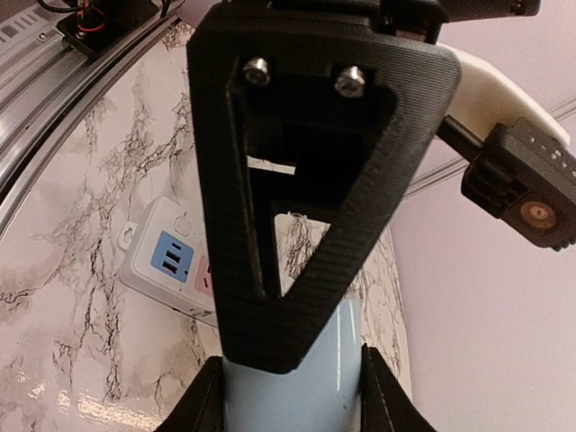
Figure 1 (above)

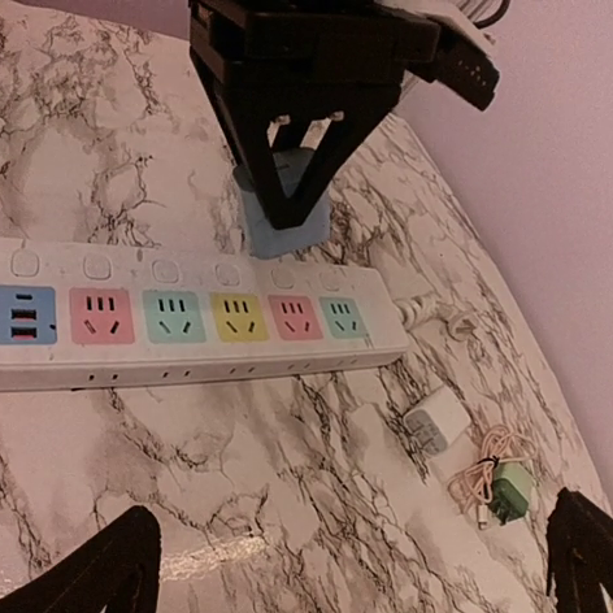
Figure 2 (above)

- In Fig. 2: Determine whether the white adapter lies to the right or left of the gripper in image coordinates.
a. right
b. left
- a. right
